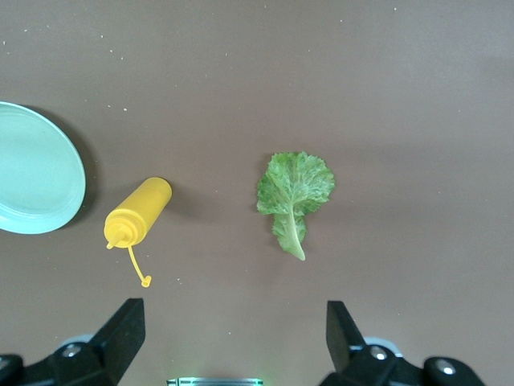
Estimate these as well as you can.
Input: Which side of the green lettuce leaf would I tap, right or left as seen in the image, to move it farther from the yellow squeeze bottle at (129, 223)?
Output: left
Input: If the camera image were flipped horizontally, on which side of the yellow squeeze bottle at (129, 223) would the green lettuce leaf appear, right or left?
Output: left
